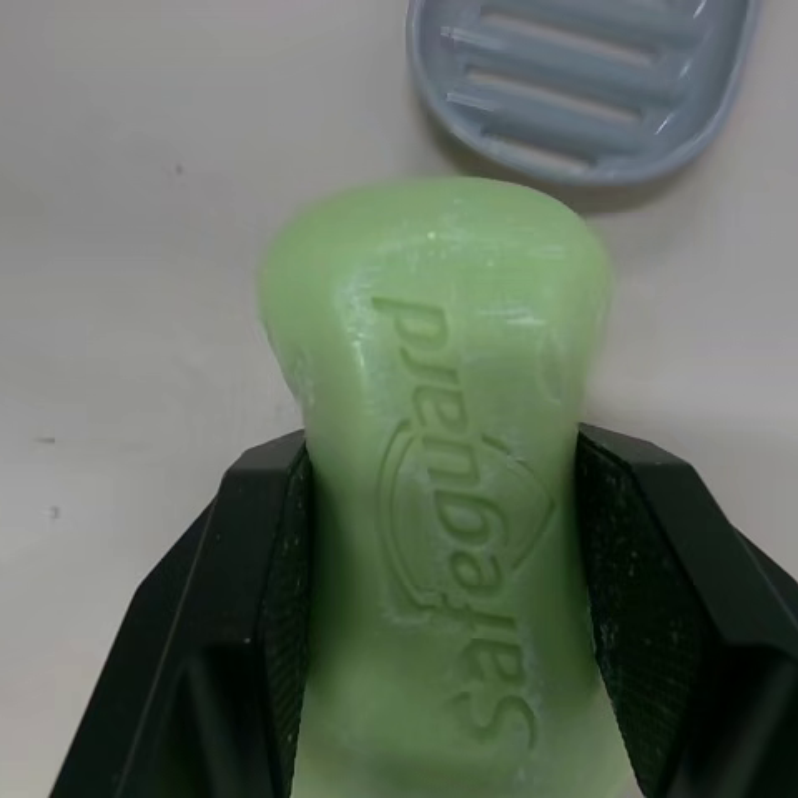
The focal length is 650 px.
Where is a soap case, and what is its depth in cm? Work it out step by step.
Location: (582, 92)
Endpoints: (419, 93), (735, 93)
Size in the image = 735 - 419 = 316 px
True size ≈ 5.9 cm
Depth = focal length × true size / size in the image = 650 × 5.9 / 316 = 12.1 cm
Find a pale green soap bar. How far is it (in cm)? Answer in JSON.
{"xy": [434, 308], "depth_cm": 8.2}
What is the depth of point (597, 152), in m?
0.113
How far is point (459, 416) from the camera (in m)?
0.081
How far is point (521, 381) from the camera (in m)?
0.081
